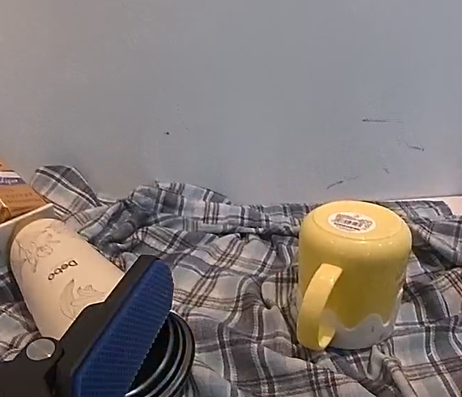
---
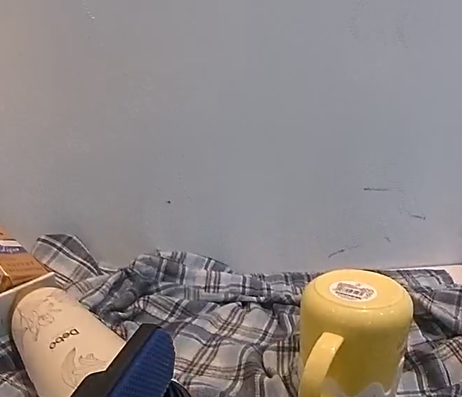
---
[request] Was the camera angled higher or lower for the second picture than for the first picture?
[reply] higher
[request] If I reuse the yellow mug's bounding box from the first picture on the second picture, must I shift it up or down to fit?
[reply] down
